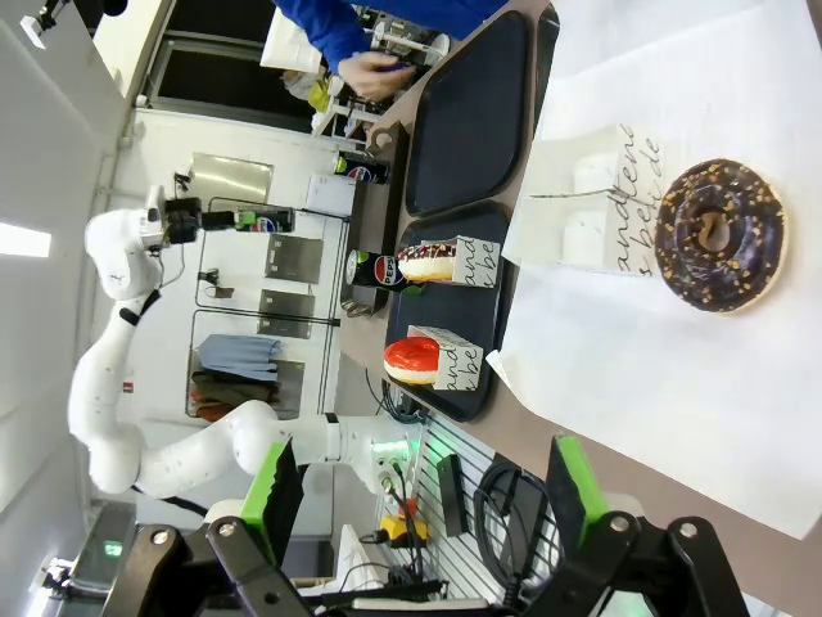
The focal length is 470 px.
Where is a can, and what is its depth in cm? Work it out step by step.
Position in the image: (366, 269)
Endpoints: (377, 287), (382, 255)
Span in the image = √((382 − 377)² + (287 − 255)²) = 32 px
True span ≈ 4.8 cm
Depth = focal length × true span / span in the image = 470 × 4.8 / 32 = 70.5 cm
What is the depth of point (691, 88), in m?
0.276
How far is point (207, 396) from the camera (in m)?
3.438
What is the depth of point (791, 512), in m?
0.182
